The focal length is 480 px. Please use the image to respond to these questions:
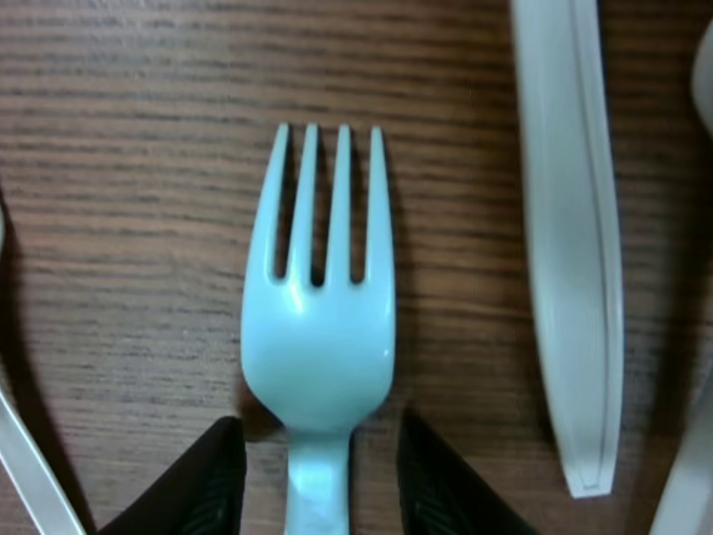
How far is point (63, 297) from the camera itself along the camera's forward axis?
0.09m

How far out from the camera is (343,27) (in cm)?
7.0

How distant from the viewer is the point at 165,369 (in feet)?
0.31

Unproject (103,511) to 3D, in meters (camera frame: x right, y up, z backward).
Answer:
(-0.061, -0.059, -0.111)

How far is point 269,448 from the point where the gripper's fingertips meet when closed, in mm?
13

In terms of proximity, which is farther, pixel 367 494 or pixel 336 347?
pixel 367 494

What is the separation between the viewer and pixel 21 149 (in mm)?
79

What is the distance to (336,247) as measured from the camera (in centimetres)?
7.9

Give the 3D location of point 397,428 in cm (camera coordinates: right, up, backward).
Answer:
(0.8, -3.2, -9.7)

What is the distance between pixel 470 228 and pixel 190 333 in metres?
0.06

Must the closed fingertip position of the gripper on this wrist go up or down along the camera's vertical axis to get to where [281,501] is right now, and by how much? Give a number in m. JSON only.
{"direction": "down", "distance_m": 0.018}

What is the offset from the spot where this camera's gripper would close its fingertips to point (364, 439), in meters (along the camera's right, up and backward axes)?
(0.009, -0.001, -0.003)

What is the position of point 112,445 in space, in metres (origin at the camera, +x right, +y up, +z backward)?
(-0.054, -0.039, -0.103)

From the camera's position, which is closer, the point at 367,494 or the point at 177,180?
the point at 177,180

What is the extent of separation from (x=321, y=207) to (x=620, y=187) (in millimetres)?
47

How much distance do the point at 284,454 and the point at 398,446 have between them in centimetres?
2.4

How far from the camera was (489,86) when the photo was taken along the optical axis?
7.2 centimetres

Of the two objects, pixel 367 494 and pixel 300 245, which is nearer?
pixel 300 245

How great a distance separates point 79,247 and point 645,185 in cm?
9.6

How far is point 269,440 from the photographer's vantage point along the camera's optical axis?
10.0 centimetres

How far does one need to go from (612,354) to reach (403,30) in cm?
6.2

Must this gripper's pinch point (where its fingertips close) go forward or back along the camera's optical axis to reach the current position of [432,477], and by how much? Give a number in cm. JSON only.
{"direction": "back", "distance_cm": 2.5}

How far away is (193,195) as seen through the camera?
8.1 centimetres

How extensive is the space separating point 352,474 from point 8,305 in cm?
7.8

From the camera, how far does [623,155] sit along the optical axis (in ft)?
0.25
